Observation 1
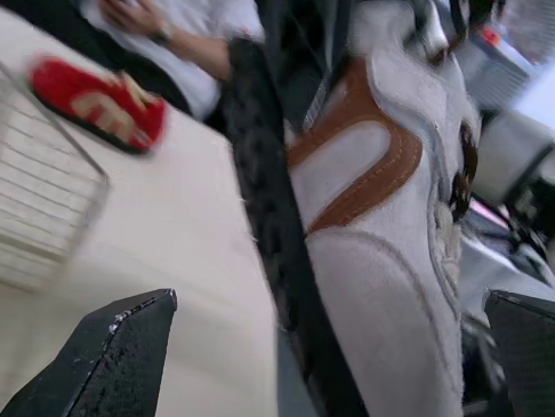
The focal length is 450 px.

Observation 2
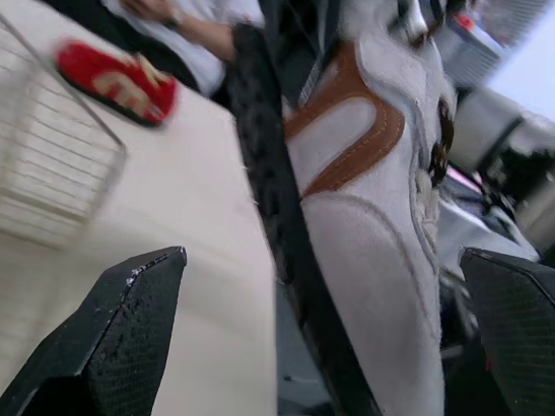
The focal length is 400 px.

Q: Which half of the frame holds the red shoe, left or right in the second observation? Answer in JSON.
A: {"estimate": "left"}
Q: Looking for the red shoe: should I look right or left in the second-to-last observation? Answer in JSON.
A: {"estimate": "left"}
